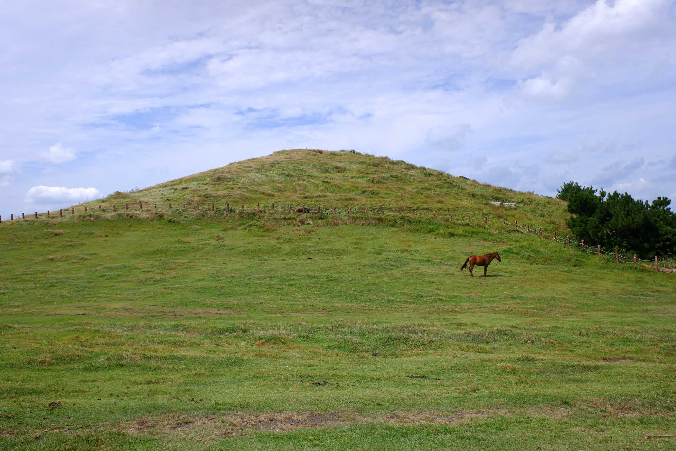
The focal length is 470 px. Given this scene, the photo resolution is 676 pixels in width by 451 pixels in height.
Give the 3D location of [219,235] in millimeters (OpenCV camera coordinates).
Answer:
(-10636, 912, 42594)

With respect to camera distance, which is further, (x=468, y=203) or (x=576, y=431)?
(x=468, y=203)

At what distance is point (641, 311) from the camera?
22.1 meters

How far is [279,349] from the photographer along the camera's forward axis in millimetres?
15031

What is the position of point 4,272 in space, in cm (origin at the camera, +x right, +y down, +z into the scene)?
(-2200, 309, 3127)

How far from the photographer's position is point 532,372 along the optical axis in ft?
39.6

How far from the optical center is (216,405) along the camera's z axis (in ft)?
30.1

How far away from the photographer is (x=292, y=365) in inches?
509

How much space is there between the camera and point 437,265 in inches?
1342

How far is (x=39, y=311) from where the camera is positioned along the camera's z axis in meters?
21.8

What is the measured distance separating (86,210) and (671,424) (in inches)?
2034

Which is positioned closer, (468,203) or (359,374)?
(359,374)

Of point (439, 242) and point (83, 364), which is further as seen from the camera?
point (439, 242)

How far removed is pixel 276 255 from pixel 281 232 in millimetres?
7403

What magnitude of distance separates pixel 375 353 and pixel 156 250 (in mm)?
28026

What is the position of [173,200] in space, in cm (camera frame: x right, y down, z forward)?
(-1884, -290, 5431)

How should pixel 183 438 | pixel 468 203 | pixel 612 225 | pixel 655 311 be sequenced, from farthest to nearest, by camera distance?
pixel 468 203, pixel 612 225, pixel 655 311, pixel 183 438

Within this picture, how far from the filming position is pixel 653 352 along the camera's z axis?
14234 millimetres

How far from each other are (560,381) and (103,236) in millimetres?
39972

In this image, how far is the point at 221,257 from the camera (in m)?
36.3

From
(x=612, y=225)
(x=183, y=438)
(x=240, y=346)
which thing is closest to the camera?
(x=183, y=438)

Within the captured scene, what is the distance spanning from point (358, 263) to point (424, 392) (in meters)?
23.7

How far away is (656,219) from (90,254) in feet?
142
